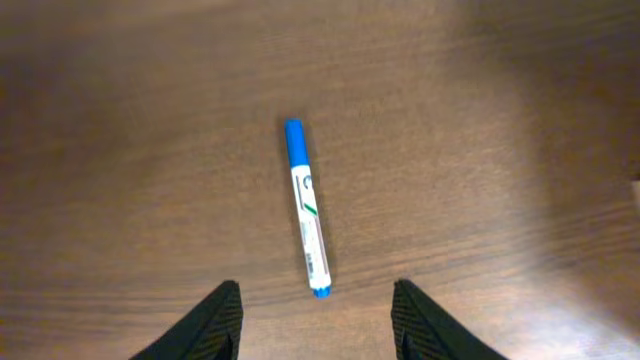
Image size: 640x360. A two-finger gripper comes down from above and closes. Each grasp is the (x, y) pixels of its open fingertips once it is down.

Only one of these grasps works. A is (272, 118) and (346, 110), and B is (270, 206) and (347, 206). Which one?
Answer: B

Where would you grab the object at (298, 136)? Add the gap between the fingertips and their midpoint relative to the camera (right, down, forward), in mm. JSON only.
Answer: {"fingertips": [[286, 210], [330, 201]], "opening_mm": 37, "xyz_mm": [-10, 21, 263]}

